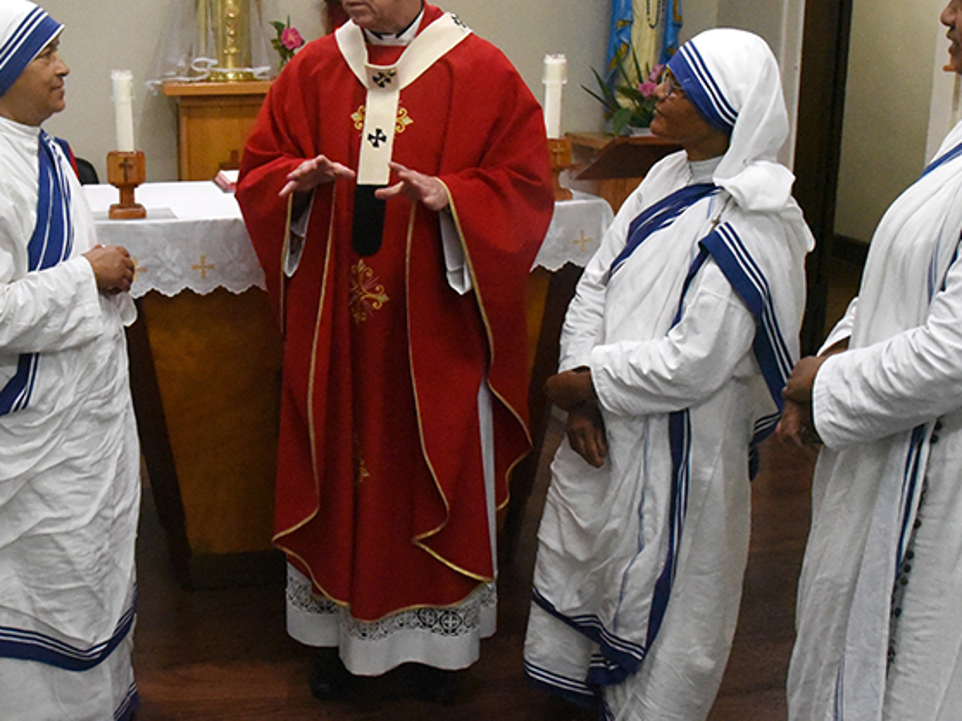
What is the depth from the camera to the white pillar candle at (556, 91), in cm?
314.8
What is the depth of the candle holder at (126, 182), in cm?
298.4
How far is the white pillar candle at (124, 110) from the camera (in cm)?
297.5
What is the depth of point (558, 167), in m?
3.197
